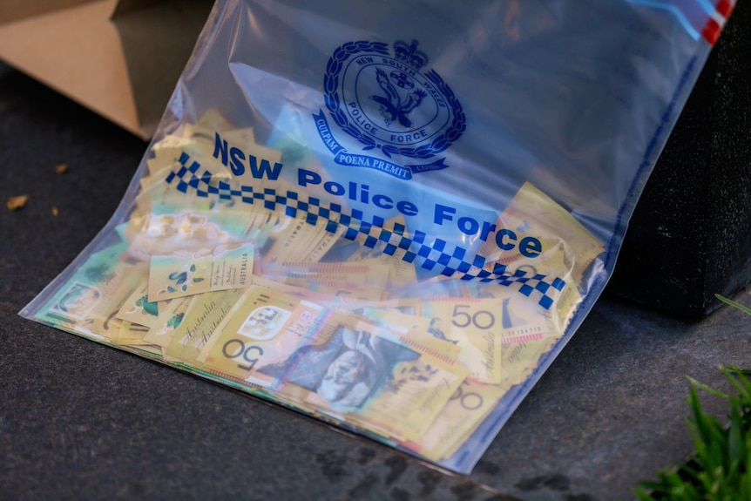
The nsw police force logo width? (Unit: centimeters) Return JSON.
Answer: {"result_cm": 10.3}
Give the true size of the stack of banknotes along its longest axis. (Unit: centimeters) Return JSON.
Answer: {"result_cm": 31.5}
